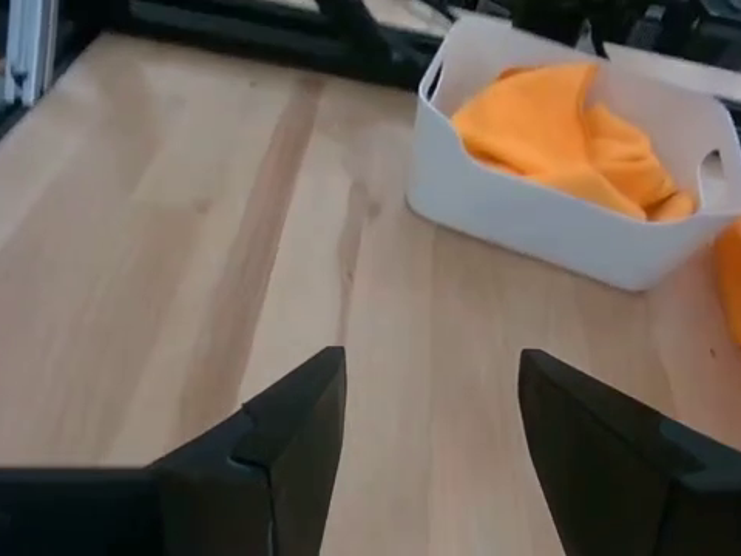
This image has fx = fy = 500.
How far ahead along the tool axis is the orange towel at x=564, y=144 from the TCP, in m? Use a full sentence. Measured along the approach axis, the fingertips are short of the orange towel at x=564, y=144 by 0.235 m.
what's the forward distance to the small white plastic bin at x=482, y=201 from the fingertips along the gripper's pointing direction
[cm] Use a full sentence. Ignoring sideways offset, the small white plastic bin at x=482, y=201 is ahead of the fingertips along the tool axis by 20.6 cm.
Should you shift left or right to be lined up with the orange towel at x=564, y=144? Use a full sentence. Relative to the gripper, the orange towel at x=564, y=144 is on the right.
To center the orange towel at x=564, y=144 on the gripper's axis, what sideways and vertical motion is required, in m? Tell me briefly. The gripper should go 0.100 m right and 0.024 m up.
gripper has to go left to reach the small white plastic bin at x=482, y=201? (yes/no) no
